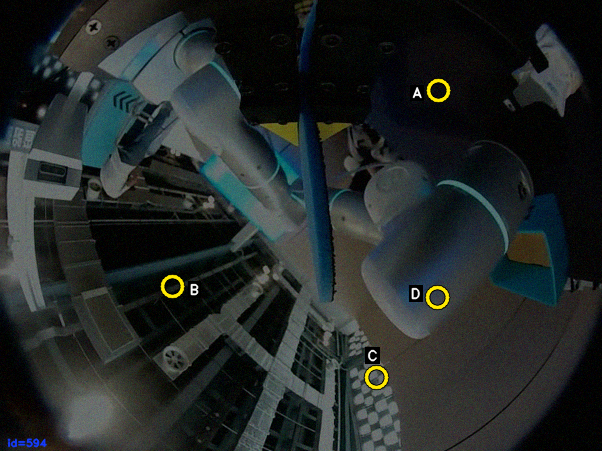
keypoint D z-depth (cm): 11
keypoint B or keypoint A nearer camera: keypoint A
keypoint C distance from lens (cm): 435
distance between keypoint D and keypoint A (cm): 58
